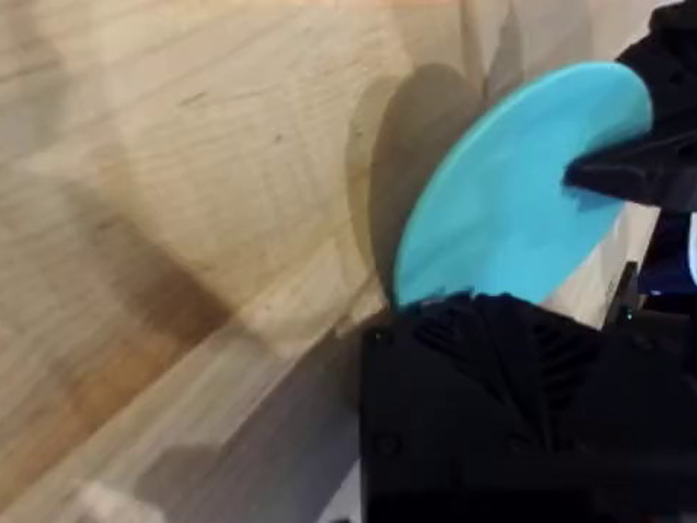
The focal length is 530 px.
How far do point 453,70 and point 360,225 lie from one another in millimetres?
83

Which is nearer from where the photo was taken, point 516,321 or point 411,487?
point 411,487

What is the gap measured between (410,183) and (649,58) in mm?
107

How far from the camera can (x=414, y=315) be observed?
6.72 inches

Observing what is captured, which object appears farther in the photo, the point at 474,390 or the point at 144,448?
the point at 474,390

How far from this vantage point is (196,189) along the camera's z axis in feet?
0.372

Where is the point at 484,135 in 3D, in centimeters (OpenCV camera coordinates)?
(4.6, -4.2, 17.8)

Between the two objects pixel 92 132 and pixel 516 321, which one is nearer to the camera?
pixel 92 132

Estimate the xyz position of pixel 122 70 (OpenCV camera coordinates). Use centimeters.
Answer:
(-4.1, -3.5, 9.7)

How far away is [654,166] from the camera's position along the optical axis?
17.9cm

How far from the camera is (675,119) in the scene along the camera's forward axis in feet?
0.609

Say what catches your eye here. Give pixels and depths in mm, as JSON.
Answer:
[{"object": "plate", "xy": [506, 196], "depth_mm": 193}]

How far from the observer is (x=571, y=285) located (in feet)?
1.301

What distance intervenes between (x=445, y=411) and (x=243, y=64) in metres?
0.097

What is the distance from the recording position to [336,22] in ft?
0.477

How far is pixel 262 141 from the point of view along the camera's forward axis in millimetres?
127

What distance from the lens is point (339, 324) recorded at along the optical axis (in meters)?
0.160

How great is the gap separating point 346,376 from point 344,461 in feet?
0.093
